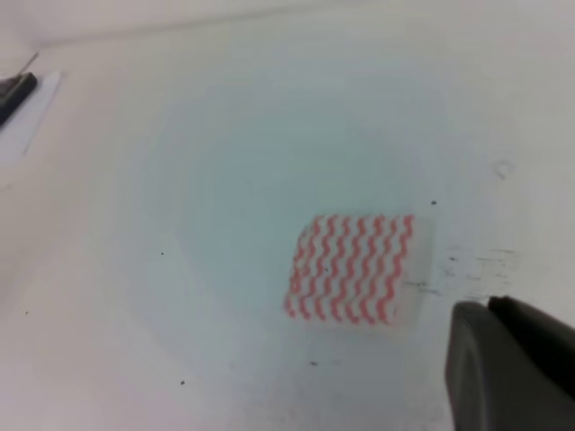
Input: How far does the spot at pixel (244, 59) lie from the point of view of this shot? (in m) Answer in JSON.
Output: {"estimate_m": 0.644}
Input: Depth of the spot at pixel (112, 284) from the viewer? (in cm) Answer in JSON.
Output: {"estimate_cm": 52.6}
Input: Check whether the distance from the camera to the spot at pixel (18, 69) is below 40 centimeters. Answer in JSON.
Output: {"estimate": false}
